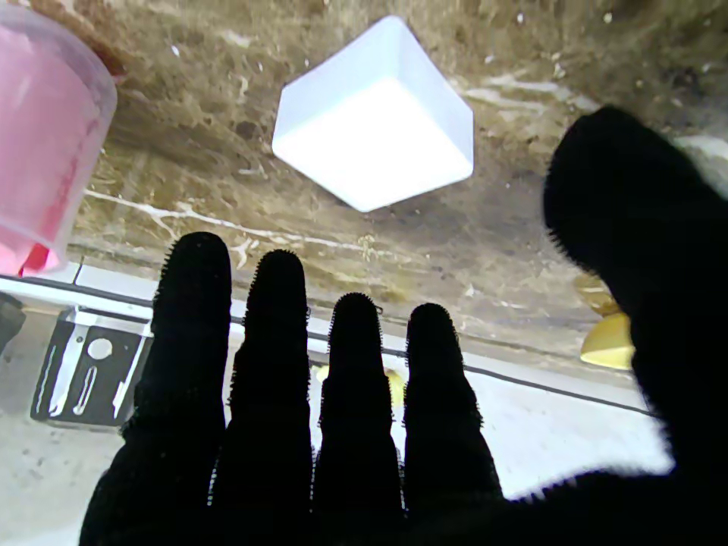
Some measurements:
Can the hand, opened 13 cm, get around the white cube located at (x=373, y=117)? Yes.
